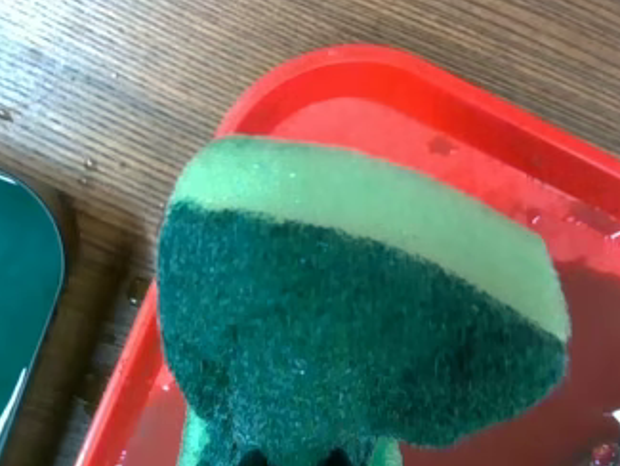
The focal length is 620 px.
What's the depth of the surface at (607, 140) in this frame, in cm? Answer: The camera is 21.8 cm from the surface at (607, 140).
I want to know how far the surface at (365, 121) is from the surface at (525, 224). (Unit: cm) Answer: Best guess: 6.7 cm.
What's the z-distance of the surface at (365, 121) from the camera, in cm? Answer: Maybe 20.7 cm.
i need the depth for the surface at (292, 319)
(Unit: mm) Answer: Depth: 82 mm.
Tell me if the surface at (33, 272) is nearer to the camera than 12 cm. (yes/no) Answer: no
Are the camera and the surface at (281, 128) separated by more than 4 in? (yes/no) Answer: yes
